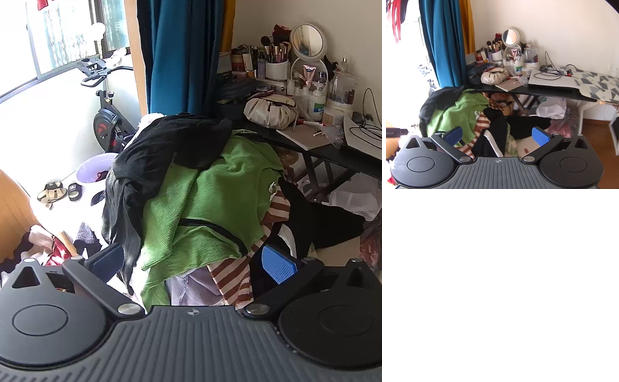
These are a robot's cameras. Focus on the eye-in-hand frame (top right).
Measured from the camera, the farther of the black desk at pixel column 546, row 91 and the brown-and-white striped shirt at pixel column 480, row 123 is the black desk.
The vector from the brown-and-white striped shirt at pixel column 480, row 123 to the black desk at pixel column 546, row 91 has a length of 48.6 cm.
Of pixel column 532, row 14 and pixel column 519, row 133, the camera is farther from pixel column 532, row 14.
